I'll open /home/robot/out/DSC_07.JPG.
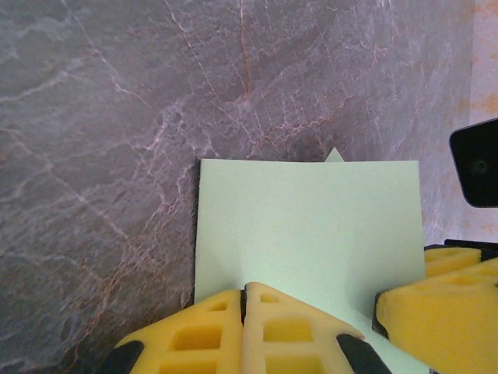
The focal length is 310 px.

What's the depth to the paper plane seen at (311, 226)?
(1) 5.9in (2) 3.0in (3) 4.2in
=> 3
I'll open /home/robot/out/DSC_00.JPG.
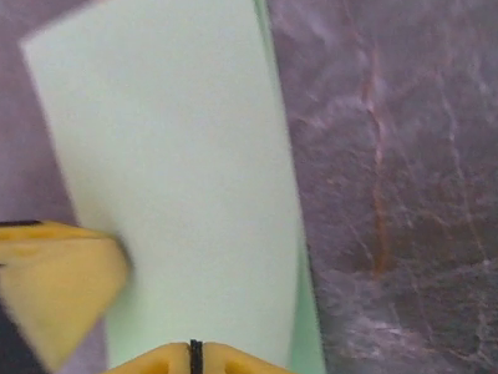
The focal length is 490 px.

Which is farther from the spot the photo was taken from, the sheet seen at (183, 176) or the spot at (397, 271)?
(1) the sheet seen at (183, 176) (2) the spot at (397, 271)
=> 1
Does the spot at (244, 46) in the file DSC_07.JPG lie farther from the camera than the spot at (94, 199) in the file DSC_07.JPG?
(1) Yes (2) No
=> 1
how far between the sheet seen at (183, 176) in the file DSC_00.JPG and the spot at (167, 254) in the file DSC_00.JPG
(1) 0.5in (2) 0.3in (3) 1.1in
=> 3
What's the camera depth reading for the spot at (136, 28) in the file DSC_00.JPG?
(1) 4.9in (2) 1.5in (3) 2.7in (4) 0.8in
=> 1
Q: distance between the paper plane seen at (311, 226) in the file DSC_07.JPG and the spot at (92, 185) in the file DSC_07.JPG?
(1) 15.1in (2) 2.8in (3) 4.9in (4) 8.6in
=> 2
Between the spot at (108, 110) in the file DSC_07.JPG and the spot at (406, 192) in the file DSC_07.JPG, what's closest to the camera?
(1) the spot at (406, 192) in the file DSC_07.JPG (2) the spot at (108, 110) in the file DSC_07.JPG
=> 2
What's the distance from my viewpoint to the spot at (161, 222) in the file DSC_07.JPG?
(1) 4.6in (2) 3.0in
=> 2
